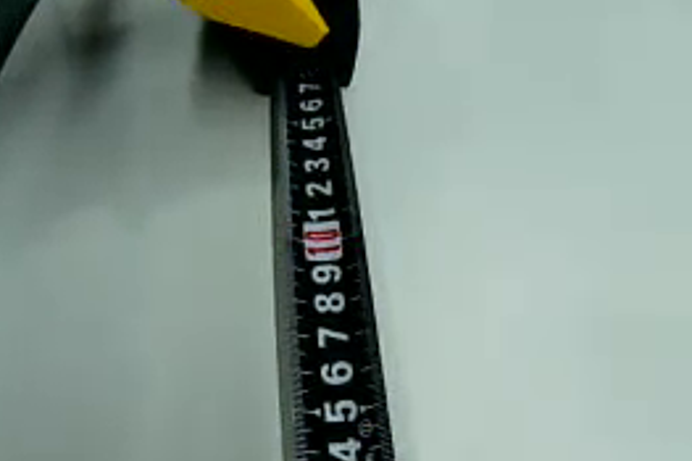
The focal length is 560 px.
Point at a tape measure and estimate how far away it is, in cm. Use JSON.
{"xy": [340, 451], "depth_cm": 11.7}
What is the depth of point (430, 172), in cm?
17.6
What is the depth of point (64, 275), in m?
0.17
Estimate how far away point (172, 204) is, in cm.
17.4
